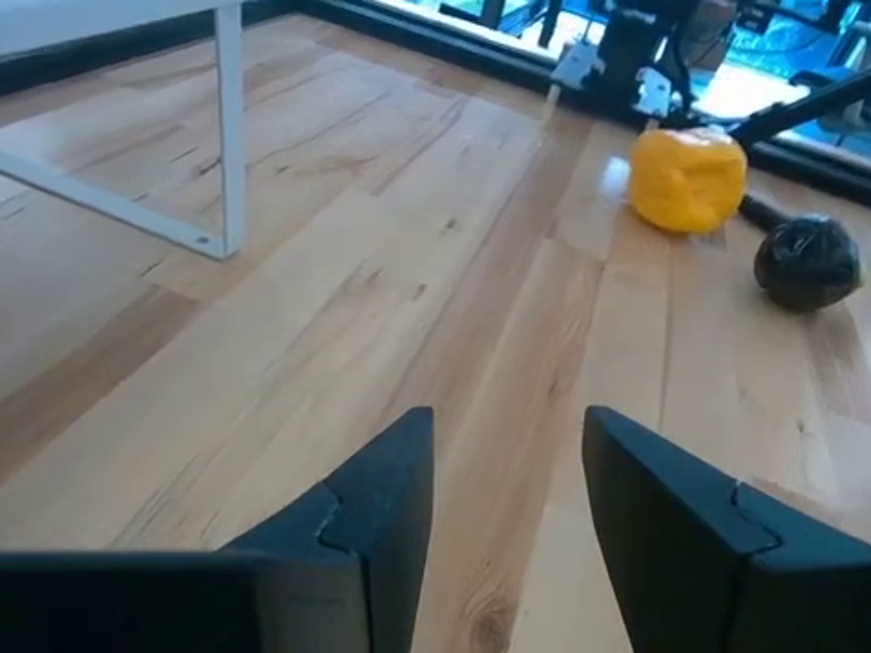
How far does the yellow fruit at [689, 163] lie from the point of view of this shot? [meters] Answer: 0.412 m
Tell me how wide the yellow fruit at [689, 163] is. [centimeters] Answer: 8.0 cm
